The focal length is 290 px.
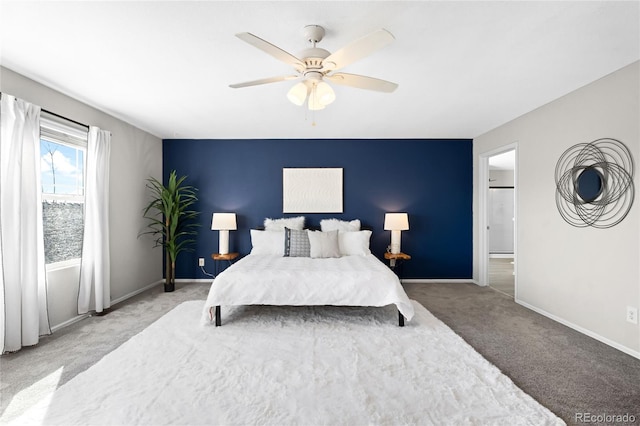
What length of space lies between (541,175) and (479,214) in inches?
57.1

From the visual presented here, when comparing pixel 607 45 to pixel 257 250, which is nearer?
pixel 607 45

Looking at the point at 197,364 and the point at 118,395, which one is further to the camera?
the point at 197,364

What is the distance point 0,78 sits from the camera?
248cm

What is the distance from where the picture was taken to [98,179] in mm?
3449

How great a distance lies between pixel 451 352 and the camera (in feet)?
7.95

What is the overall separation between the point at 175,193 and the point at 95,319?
6.59 feet

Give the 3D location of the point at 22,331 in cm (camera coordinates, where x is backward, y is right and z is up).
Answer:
(-252, -255, -102)

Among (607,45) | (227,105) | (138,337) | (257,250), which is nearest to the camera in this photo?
(607,45)

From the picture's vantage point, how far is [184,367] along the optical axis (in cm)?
220

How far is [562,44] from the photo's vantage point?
219 cm

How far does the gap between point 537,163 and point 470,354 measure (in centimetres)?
253

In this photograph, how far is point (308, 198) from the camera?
500 centimetres

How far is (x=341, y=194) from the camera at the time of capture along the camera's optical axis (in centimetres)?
500

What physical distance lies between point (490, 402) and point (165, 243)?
170 inches

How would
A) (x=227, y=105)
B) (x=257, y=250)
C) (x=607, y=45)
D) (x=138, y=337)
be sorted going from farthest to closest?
1. (x=257, y=250)
2. (x=227, y=105)
3. (x=138, y=337)
4. (x=607, y=45)

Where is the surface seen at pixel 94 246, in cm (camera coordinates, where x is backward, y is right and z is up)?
(-338, -259, -39)

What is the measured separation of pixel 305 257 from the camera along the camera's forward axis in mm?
4066

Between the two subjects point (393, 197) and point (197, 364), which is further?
point (393, 197)

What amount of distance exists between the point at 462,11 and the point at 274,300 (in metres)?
2.78

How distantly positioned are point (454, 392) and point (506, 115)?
349 centimetres

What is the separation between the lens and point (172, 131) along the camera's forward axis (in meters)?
4.55

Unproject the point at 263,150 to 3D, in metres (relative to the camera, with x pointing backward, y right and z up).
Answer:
(-5.03, -0.97, 1.07)
